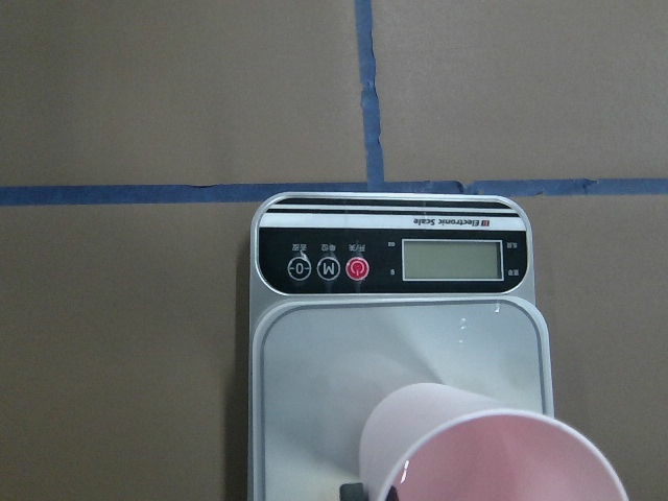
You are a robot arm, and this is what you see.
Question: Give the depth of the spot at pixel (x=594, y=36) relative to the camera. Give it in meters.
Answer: 0.302 m.

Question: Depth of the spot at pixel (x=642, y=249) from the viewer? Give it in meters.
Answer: 0.292 m.

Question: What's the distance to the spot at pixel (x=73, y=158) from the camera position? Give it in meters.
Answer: 0.254 m.

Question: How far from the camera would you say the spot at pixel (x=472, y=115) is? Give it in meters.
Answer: 0.285 m.

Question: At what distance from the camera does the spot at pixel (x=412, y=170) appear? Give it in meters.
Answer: 0.277 m.

